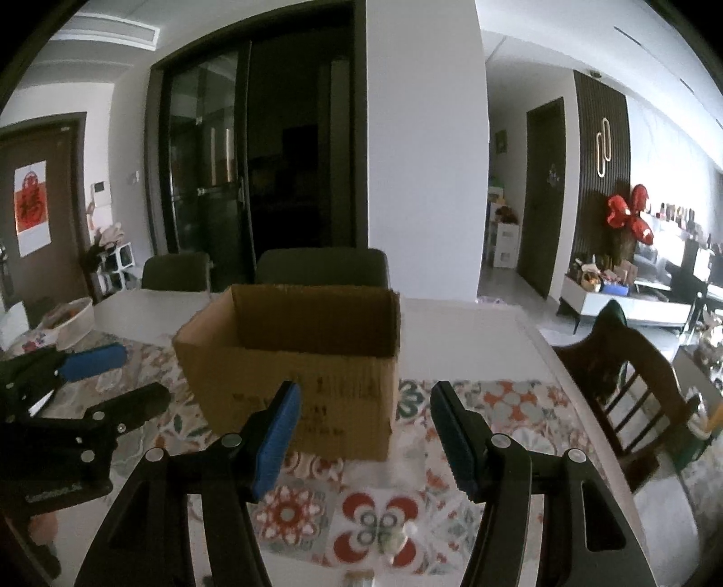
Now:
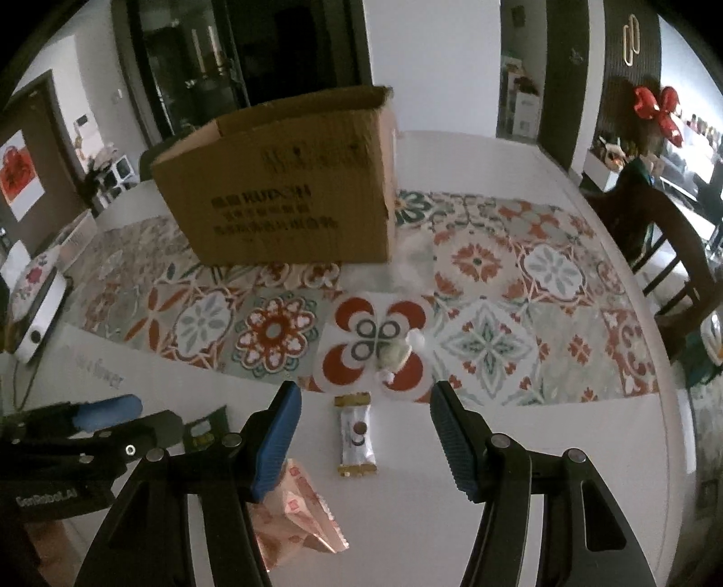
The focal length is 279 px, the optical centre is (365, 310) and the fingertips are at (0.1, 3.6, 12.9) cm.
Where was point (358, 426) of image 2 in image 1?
out of view
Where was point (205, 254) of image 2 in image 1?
[216, 424]
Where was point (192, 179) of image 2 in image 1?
[213, 368]
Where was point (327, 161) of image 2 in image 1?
[345, 393]
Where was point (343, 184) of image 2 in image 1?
[355, 410]
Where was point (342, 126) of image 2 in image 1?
[362, 370]
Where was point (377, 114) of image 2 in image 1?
[394, 362]
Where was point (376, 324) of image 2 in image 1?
[377, 516]
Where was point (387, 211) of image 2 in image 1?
[391, 429]
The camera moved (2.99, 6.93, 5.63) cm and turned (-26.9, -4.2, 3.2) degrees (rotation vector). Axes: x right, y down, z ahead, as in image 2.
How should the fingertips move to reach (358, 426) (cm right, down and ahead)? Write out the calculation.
In image 1: out of view, so can't triangulate
Depth by eye ≈ 17.4 cm
Right of the camera ≈ -0.5 cm
Down from the camera ≈ 7.7 cm
Offset = (right, down, depth) - fingertips = (-0.5, 7.7, 17.4) - (0.1, 3.6, 12.9) = (-0.6, 4.1, 4.5) cm
Between the fingers? no
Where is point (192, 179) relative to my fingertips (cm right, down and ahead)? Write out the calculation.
In image 1: (213, 368)
Lens distortion: too large to triangulate
Depth by eye ≈ 19.9 cm
Right of the camera ≈ -16.0 cm
Down from the camera ≈ -12.1 cm
Offset = (right, down, depth) - fingertips = (-16.0, -12.1, 19.9) - (0.1, 3.6, 12.9) = (-16.1, -15.7, 7.0) cm
Between the fingers? no
